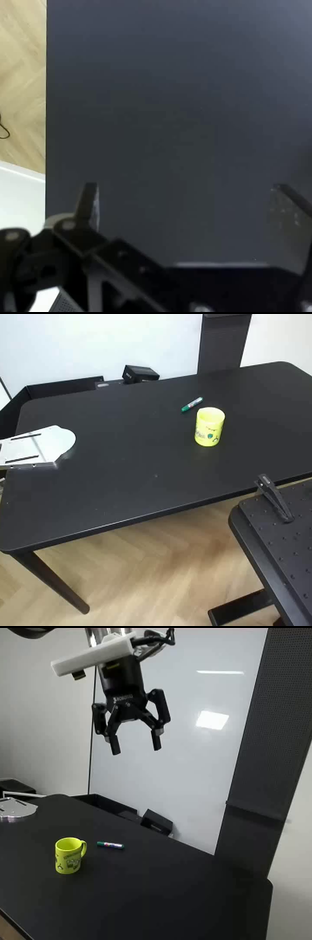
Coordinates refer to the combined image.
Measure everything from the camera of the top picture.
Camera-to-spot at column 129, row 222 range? approximately 824 millimetres
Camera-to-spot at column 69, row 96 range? approximately 702 millimetres
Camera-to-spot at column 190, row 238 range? approximately 806 millimetres
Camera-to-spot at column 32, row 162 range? approximately 1838 millimetres
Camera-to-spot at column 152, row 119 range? approximately 686 millimetres
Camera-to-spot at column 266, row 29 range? approximately 574 millimetres
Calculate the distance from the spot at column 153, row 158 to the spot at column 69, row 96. approximately 235 millimetres
